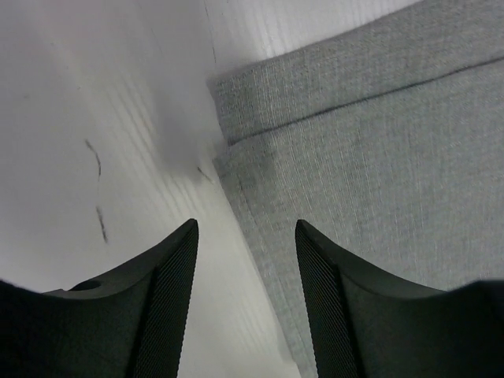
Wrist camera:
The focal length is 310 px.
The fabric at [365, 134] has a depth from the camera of seven inches.
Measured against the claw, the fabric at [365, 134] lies right.
